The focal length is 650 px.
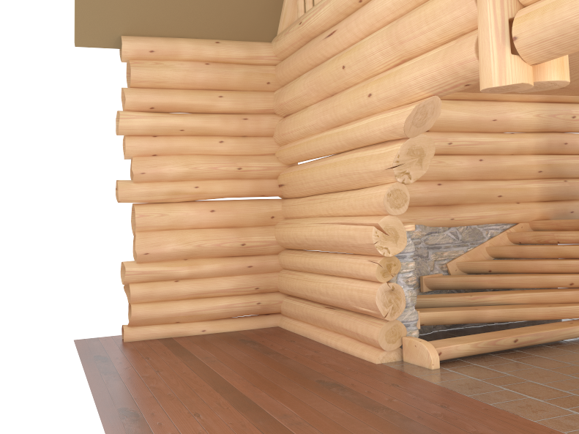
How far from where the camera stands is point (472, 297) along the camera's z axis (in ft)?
27.0

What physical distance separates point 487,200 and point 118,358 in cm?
542

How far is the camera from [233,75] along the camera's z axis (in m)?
9.72

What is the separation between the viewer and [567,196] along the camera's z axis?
31.9 ft

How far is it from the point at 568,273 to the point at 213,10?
6.15 m

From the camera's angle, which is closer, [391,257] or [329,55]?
[391,257]

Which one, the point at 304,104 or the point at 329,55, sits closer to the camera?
the point at 329,55

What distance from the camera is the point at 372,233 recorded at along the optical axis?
712cm

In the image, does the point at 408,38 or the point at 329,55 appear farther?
the point at 329,55

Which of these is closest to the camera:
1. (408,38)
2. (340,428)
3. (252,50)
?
(340,428)

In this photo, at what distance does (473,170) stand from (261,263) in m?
3.39

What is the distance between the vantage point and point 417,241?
347 inches

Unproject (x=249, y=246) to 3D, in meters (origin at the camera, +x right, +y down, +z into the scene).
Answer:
(-0.60, 0.44, 9.79)

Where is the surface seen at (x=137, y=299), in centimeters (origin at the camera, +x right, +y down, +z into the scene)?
(-217, 118, 927)

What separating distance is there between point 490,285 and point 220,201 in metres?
4.06

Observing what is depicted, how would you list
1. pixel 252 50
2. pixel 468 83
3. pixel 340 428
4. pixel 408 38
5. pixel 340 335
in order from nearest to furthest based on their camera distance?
1. pixel 340 428
2. pixel 468 83
3. pixel 408 38
4. pixel 340 335
5. pixel 252 50

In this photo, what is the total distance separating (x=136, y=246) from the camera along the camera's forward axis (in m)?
9.21

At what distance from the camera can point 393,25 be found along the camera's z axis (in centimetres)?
662

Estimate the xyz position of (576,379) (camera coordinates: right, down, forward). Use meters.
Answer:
(2.70, 1.53, 6.18)

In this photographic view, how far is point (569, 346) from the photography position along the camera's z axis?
25.1 ft

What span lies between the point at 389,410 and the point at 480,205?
15.0 feet

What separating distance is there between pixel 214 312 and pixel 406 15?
5.22 meters

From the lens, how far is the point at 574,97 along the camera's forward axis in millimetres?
9806
